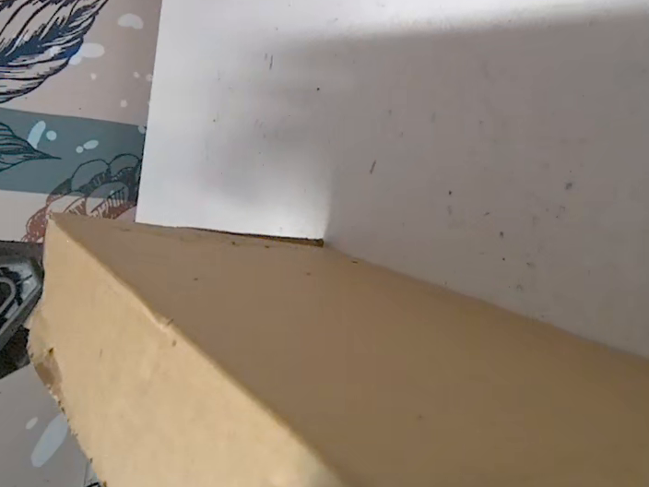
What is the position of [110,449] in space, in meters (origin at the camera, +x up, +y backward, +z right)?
(-0.057, -0.203, -0.062)

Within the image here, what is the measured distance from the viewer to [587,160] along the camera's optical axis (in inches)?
9.44

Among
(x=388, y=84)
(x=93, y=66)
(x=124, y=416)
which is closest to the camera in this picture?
(x=124, y=416)

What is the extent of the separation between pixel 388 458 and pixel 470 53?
23.4 centimetres

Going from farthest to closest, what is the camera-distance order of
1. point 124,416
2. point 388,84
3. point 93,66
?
point 93,66, point 388,84, point 124,416

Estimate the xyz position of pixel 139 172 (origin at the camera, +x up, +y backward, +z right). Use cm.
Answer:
(8.5, -79.9, -22.1)

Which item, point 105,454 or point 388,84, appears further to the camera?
point 388,84

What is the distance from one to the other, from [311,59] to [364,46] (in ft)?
0.205

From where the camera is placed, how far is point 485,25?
289 millimetres

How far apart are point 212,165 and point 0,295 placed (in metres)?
0.261

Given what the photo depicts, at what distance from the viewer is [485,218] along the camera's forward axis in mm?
287

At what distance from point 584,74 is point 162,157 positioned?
51.3 centimetres

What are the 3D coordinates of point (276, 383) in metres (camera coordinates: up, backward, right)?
(-0.027, -0.137, -0.009)

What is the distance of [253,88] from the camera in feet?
1.639

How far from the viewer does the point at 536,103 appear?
0.263 meters

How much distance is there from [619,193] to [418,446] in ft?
0.521

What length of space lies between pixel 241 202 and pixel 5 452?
0.487m

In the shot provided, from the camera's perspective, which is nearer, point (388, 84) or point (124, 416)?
point (124, 416)

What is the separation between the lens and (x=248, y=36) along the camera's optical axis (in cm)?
51.1

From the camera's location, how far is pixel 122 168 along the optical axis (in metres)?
0.787

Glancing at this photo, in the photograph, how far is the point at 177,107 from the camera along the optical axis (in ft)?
2.112

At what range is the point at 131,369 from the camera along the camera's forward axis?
0.191 meters
